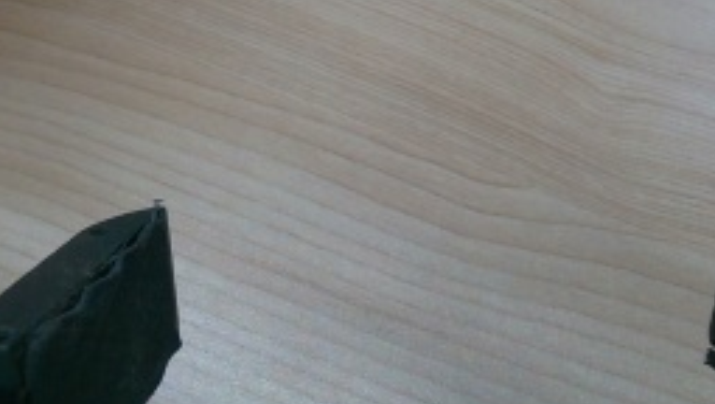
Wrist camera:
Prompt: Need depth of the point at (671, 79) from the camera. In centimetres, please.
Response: 19.8 cm

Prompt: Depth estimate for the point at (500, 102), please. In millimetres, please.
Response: 188 mm

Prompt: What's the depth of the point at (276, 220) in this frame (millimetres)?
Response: 162 mm

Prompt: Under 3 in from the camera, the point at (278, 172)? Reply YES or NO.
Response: NO

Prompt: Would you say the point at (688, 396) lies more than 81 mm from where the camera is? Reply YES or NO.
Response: YES

